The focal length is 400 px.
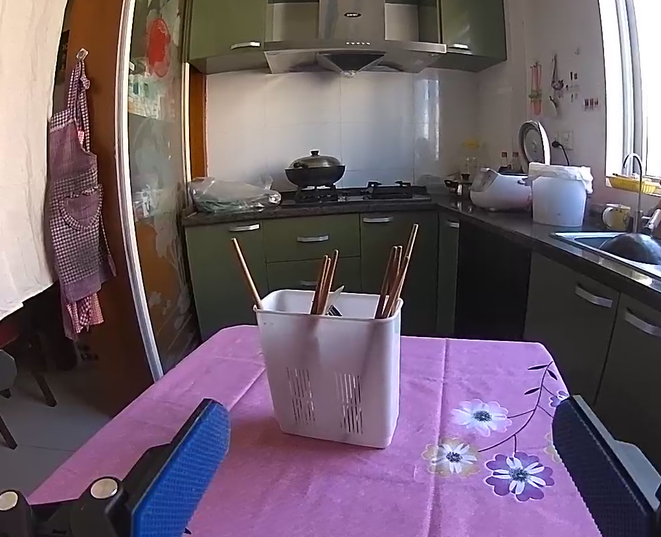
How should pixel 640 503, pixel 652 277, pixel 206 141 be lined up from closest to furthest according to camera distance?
pixel 640 503 → pixel 652 277 → pixel 206 141

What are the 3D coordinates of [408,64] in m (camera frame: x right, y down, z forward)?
(0.418, -1.201, 2.083)

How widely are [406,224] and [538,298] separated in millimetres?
974

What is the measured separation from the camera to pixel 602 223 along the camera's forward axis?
1221 millimetres

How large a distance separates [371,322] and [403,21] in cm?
245.5

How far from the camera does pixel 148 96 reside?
146.9 cm

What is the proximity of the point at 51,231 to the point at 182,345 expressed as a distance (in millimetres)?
856

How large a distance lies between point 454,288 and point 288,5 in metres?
1.950

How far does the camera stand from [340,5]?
6.099 ft

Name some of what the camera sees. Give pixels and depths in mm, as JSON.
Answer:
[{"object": "white slotted utensil holder", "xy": [335, 367], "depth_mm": 380}, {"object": "pink floral tablecloth", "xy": [364, 509], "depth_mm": 316}]

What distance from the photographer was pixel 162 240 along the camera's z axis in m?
1.657

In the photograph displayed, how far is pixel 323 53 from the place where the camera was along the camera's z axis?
1.878m

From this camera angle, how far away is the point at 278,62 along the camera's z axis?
1.984 meters

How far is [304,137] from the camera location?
2328 mm

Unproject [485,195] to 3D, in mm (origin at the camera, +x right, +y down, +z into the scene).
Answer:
(636, -315, 1556)

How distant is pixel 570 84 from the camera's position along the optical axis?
1477 mm

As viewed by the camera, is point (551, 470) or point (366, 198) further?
point (366, 198)

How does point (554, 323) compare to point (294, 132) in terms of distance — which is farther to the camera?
point (294, 132)
